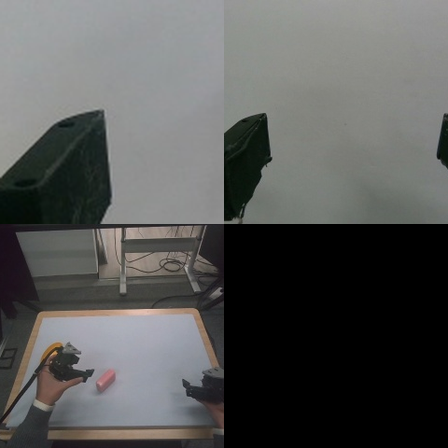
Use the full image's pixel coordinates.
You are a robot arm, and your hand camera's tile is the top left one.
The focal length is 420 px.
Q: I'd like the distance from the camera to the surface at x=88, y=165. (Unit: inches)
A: 3.8 in.
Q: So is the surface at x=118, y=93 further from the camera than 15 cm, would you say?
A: Yes
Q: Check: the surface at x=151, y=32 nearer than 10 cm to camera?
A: No
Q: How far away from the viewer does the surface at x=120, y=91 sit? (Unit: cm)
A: That's 25.2 cm.
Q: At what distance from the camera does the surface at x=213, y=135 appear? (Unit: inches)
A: It's roughly 9.0 in from the lens.
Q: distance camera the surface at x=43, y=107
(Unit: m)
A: The surface at x=43, y=107 sits about 0.256 m away.
